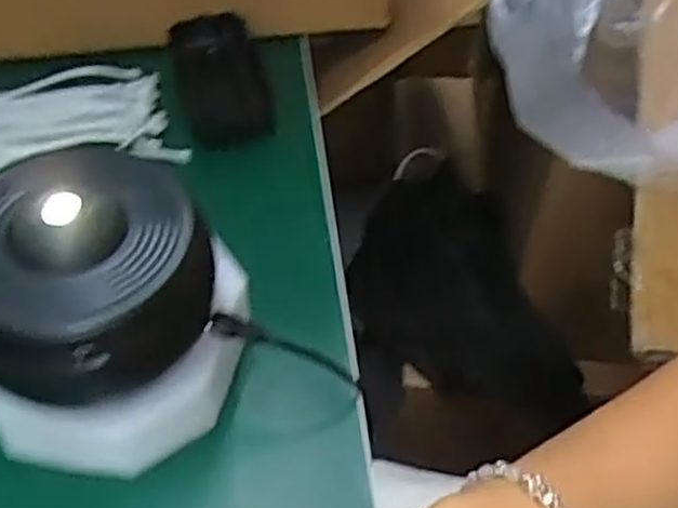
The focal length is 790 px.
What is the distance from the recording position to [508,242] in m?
0.727

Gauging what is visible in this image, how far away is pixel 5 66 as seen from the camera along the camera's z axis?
0.506m

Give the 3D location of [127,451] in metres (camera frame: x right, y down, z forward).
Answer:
(-0.089, 0.082, 0.324)

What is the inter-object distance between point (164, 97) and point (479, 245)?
367mm

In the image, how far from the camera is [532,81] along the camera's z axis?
404 millimetres

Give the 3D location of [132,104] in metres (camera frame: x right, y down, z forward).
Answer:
(-0.124, -0.090, 0.464)

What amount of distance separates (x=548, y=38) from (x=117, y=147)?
0.798ft

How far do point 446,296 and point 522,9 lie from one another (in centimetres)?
35.0

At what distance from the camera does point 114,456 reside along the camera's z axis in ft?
1.064

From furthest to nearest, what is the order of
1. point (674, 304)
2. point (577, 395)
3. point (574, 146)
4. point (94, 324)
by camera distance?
point (577, 395), point (674, 304), point (574, 146), point (94, 324)

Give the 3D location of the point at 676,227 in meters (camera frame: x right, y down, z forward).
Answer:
(0.182, -0.014, 0.442)

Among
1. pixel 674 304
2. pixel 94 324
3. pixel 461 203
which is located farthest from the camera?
pixel 461 203

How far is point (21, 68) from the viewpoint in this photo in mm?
504

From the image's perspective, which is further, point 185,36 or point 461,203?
point 461,203

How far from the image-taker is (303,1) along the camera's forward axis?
25.14 inches

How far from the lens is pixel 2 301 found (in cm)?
27.3

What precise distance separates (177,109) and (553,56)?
0.228 m

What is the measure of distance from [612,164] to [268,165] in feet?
0.674

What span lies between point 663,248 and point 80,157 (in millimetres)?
330

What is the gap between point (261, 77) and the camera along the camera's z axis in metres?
0.507

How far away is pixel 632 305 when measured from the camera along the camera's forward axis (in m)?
0.448

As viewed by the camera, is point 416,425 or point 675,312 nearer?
point 675,312

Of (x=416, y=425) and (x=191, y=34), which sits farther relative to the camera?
(x=416, y=425)
